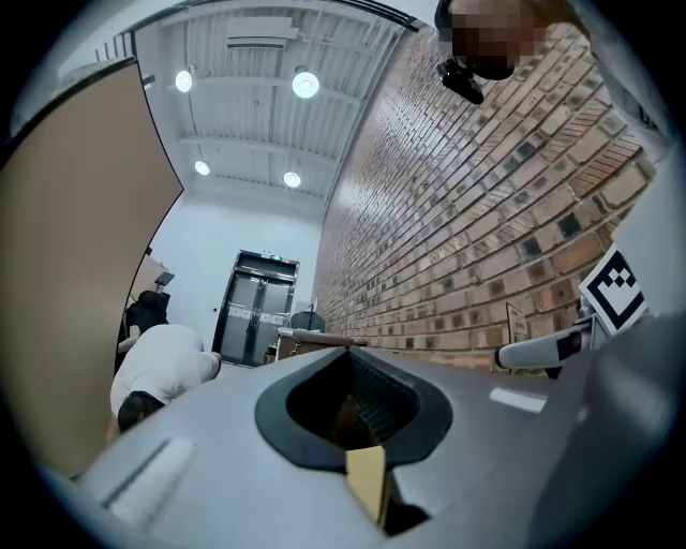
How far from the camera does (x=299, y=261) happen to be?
4.976m

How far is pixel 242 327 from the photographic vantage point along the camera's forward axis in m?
3.918

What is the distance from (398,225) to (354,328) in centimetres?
79.5

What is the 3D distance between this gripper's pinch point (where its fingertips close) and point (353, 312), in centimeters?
119.8

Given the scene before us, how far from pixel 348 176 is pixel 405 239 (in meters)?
2.552

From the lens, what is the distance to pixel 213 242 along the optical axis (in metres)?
4.218

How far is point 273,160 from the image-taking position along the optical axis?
4.396 meters

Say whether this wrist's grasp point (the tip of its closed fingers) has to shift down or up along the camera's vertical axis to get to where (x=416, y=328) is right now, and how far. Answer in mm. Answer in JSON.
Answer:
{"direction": "down", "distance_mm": 169}

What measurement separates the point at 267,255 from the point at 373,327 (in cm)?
460.7

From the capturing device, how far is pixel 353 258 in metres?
1.543

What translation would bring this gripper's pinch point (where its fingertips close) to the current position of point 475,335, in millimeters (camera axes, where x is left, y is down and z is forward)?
(-352, 119, 246)

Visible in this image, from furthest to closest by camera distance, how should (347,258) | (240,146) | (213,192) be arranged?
(213,192)
(240,146)
(347,258)

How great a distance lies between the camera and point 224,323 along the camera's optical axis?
3766 mm

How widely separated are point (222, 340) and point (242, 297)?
133.1 centimetres

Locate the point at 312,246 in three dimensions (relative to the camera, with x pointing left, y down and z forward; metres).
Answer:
(1.052, -0.882, 5.279)

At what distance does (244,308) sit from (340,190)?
13.127 feet

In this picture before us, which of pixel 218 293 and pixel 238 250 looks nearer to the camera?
pixel 218 293

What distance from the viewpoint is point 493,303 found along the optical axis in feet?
1.070

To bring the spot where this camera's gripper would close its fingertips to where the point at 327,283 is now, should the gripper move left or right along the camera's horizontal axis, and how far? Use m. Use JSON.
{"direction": "left", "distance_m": 0.277}

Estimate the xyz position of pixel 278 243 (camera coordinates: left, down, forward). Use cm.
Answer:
(211.5, -91.9, 493.8)

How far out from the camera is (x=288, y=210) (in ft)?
17.830

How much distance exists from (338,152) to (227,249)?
175.56 inches

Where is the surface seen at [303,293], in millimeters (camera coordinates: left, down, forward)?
(1190, 616, 4683)

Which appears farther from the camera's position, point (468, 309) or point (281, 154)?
point (281, 154)

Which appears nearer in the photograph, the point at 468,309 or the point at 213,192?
the point at 468,309

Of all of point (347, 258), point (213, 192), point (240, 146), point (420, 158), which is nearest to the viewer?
point (420, 158)

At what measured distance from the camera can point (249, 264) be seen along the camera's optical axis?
4537 mm
